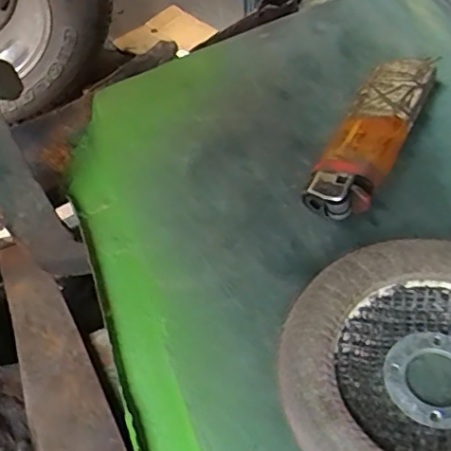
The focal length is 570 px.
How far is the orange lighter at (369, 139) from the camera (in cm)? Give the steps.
Edge pixels: (417, 58), (325, 216)
True span ~ 6.8 cm
Span in the image = sqrt((417 - 325)**2 + (216 - 58)**2) = 183 px
Distance = focal length * true span / span in the image = 570 * 6.8 / 183 = 21.2 cm
